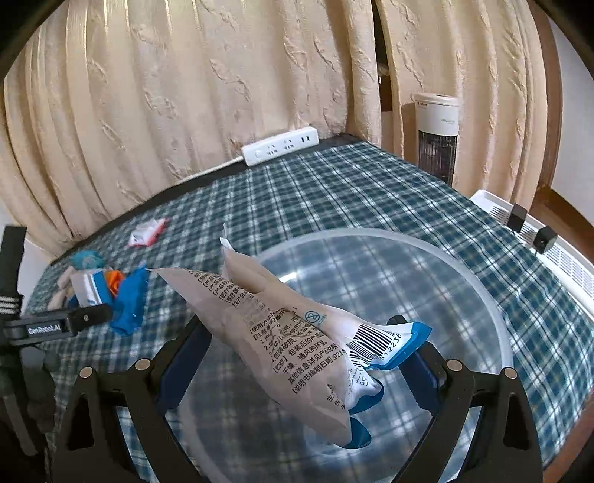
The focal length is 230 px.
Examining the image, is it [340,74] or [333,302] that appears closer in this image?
[333,302]

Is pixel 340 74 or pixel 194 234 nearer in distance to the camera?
pixel 194 234

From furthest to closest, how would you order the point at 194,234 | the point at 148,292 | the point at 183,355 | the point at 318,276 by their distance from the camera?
the point at 194,234 > the point at 148,292 > the point at 318,276 > the point at 183,355

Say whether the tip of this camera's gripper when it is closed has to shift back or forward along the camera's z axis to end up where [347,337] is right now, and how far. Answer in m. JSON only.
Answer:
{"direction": "back", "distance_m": 0.049}

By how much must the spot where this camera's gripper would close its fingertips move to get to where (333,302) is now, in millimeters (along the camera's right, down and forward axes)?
(29, 6, 59)

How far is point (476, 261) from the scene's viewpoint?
17.7cm

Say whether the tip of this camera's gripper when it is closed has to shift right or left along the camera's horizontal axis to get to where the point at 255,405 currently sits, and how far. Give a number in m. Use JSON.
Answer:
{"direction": "left", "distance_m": 0.031}

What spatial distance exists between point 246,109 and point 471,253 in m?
0.512

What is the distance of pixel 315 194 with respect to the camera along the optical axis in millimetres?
327

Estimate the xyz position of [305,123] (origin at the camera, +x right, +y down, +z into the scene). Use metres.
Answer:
(0.020, -0.314, 0.497)

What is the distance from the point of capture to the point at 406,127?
1.587ft

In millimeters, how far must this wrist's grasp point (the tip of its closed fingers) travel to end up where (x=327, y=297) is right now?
69

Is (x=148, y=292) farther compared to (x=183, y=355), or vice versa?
(x=148, y=292)

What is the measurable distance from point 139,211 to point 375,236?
1.840 ft

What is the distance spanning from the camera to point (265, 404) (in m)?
0.133

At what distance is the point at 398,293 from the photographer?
7.07 inches

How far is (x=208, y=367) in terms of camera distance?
0.530ft

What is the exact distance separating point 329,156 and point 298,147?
0.108 metres

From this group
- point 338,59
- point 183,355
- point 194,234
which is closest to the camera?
point 183,355

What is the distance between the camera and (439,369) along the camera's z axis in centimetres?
6.2

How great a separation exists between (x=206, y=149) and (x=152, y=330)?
441mm

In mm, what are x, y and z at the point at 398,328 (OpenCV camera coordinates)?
(39, 30, 79)

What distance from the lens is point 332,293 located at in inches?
7.71

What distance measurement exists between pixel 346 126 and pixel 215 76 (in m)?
0.350

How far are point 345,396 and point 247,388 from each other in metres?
0.104

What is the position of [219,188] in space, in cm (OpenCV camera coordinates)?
(-15.8, -12.9, 43.4)

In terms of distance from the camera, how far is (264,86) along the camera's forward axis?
16.33 inches
